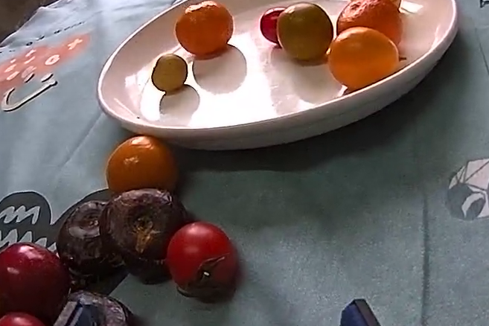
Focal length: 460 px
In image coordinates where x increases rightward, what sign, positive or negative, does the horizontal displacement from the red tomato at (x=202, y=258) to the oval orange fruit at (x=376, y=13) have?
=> positive
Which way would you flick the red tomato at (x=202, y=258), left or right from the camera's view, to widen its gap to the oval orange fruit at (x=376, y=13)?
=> left
